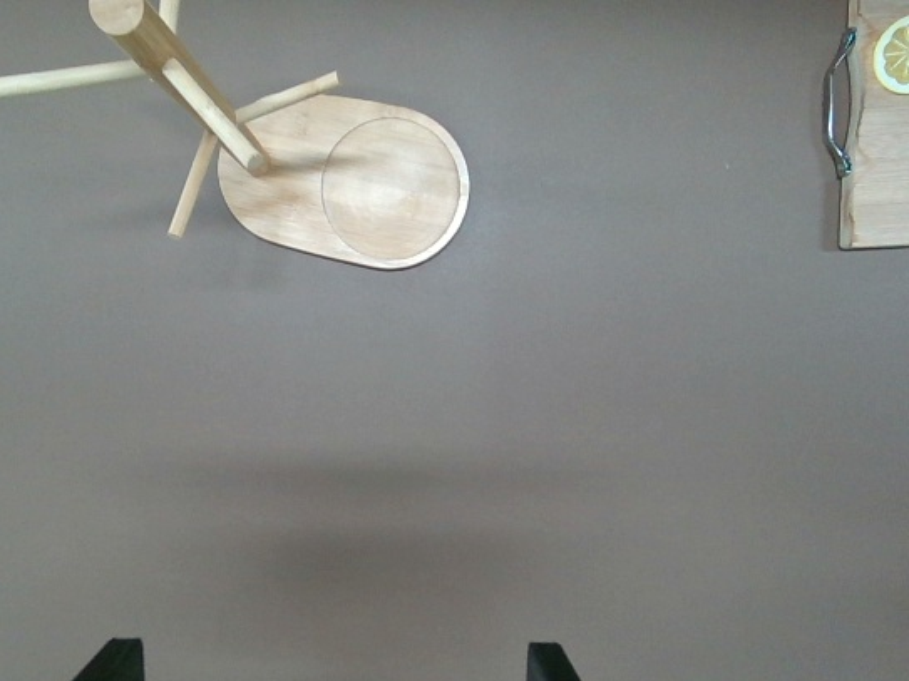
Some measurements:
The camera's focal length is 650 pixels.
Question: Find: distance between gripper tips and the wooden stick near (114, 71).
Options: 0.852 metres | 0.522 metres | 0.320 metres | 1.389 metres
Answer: 0.320 metres

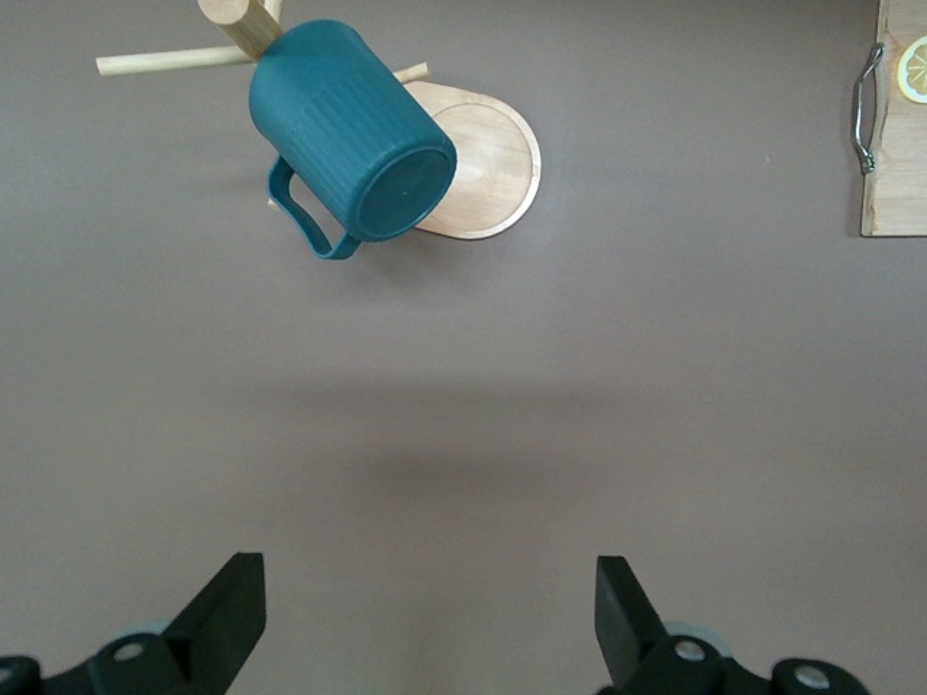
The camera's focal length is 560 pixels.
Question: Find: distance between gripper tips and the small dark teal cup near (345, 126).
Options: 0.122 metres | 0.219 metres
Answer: 0.219 metres

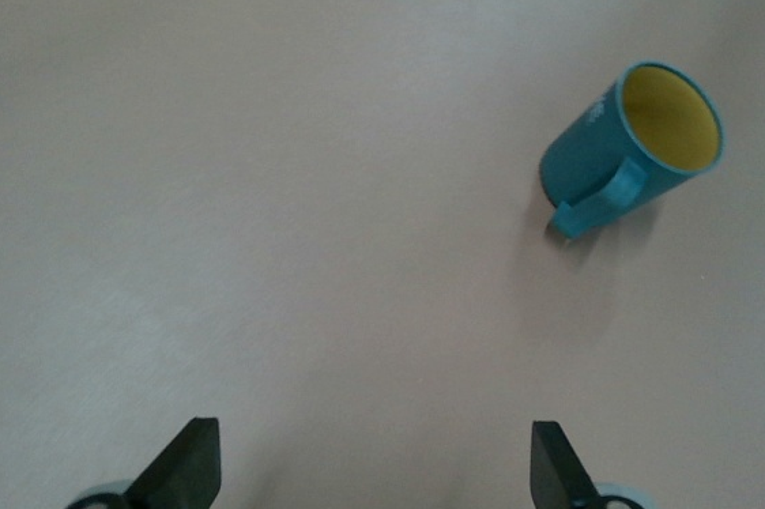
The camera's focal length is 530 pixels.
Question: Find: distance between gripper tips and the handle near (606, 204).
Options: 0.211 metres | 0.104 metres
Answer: 0.211 metres

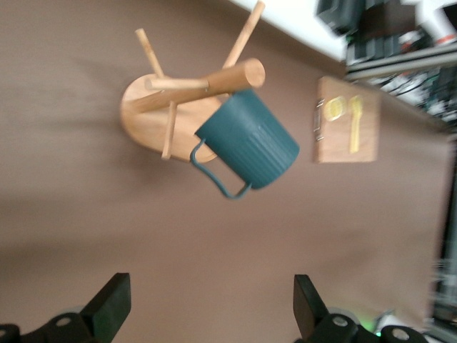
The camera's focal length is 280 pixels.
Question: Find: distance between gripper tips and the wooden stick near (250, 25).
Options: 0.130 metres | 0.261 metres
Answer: 0.261 metres

